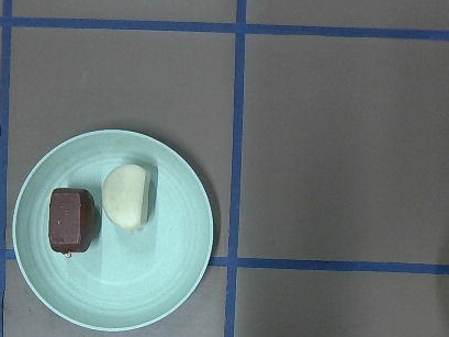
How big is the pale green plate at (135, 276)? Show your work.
True span ≈ 19.9 cm
Edge pixels: (113, 131), (113, 330)
Span in the image = 330 − 131 = 199 px
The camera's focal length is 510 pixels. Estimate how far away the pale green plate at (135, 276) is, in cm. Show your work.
Depth = focal length × true span ÷ span in the image = 510 × 19.9 ÷ 199 = 51.0 cm
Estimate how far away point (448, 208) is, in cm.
52.5
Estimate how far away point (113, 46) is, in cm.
52.6
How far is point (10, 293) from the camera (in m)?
0.533
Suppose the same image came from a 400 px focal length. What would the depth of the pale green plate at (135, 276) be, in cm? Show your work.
Depth = focal length × true span ÷ span in the image = 400 × 19.9 ÷ 199 = 40.0 cm
